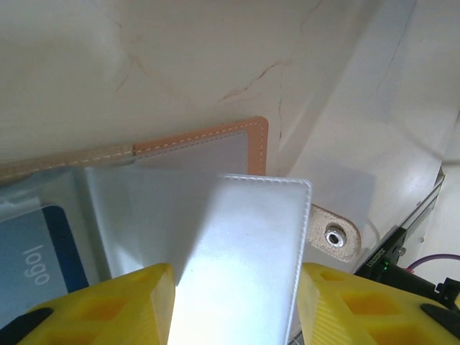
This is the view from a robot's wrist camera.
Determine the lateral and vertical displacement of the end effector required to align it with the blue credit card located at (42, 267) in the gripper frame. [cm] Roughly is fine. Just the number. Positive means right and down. -5, -2
